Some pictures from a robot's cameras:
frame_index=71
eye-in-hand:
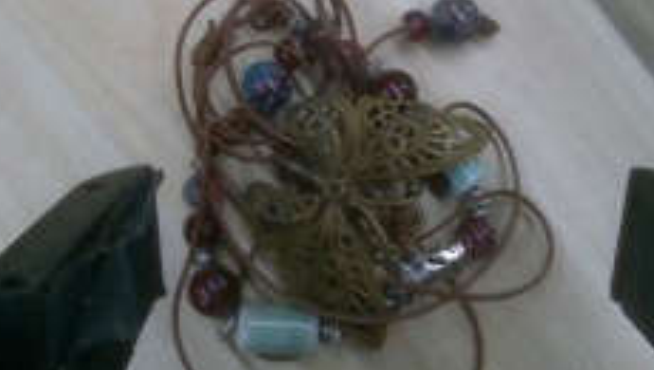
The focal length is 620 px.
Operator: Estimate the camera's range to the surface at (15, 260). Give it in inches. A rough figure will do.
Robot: Looks like 3 inches.
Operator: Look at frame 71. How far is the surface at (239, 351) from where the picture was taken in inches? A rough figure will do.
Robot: Looks like 5 inches.
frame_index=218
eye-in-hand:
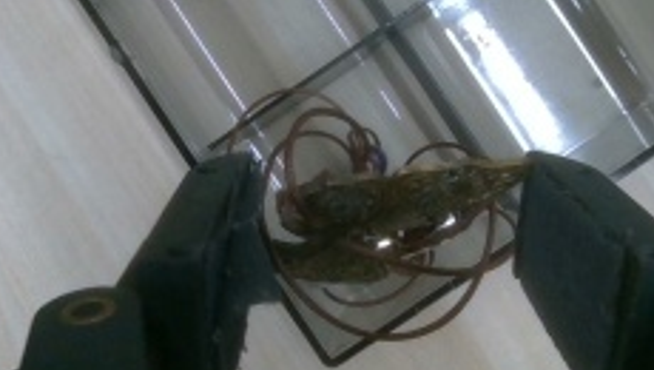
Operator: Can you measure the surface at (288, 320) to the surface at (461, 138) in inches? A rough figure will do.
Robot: The distance is about 3 inches.
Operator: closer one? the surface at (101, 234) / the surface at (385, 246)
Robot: The surface at (385, 246) sits closer.
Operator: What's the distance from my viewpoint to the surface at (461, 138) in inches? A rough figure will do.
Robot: Approximately 7 inches.
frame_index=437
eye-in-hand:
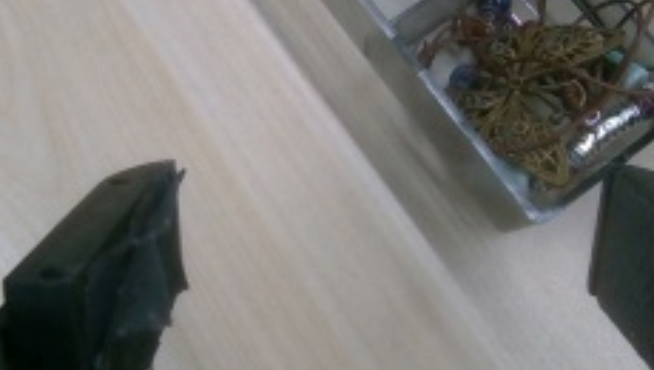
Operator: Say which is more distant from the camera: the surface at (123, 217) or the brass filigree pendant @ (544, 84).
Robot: The brass filigree pendant @ (544, 84) is further away.
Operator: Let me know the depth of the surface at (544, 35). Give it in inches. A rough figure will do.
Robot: Approximately 7 inches.
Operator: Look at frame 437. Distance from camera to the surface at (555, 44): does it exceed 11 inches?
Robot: no
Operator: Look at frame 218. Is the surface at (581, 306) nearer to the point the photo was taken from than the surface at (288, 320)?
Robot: yes
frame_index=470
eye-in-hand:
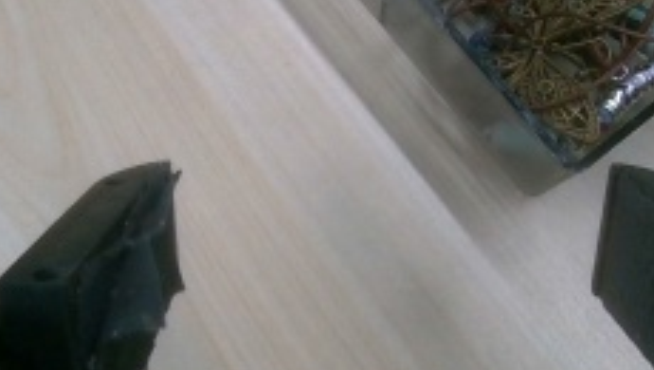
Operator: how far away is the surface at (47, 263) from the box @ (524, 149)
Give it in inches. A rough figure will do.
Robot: Just about 4 inches.
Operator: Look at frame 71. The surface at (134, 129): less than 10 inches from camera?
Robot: yes
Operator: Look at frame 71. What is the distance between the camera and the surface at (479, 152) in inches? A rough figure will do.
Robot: Its depth is about 4 inches.
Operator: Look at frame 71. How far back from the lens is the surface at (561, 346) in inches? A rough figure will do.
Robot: Roughly 5 inches.
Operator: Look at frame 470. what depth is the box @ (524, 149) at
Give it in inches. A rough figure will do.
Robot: Roughly 5 inches from the viewpoint.
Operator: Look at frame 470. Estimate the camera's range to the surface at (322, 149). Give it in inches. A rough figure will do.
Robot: Around 7 inches.
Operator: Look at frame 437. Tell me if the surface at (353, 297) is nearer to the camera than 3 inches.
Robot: no
